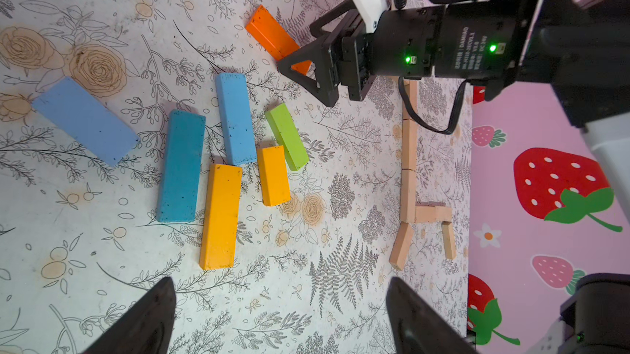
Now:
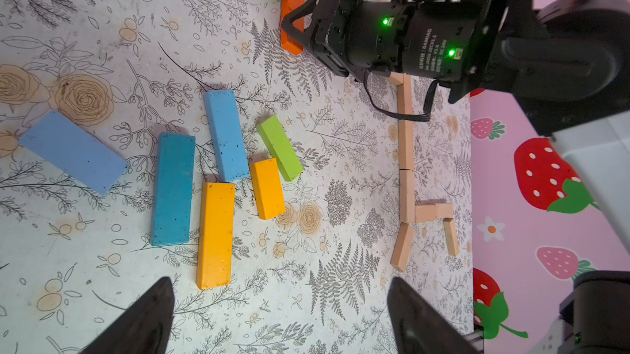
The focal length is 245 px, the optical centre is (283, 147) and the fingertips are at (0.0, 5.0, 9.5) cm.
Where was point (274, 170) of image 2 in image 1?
[281, 158]
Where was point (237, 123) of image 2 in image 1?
[247, 107]
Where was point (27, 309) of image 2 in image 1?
[32, 275]
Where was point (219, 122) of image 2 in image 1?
[229, 105]
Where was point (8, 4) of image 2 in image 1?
out of view
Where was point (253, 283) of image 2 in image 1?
[255, 269]
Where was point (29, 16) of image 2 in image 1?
out of view
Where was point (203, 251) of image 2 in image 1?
[208, 233]
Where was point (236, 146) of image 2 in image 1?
[245, 130]
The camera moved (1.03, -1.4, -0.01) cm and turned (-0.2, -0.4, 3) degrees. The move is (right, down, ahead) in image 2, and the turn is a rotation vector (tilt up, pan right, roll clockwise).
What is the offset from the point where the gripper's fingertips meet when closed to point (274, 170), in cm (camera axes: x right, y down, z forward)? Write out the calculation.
In image 1: (281, 158)
Lens distortion: small, but non-square pixels can throw off triangulation
Depth ≈ 27.5 cm
Right of the camera ≈ -1.0 cm
Down from the camera ≈ 2.4 cm
Offset = (right, down, depth) − fingertips = (-1.0, 2.4, 27.5) − (0.0, 5.0, 9.5) = (-1.0, -2.6, 18.0) cm
Between the fingers? no
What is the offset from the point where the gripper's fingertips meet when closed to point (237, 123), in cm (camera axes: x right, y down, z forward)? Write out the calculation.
In image 1: (247, 107)
Lens distortion: small, but non-square pixels can throw off triangulation
Depth ≈ 25.4 cm
Right of the camera ≈ -4.8 cm
Down from the camera ≈ -2.3 cm
Offset = (right, down, depth) − fingertips = (-4.8, -2.3, 25.4) − (0.0, 5.0, 9.5) = (-4.8, -7.3, 15.9) cm
Between the fingers? no
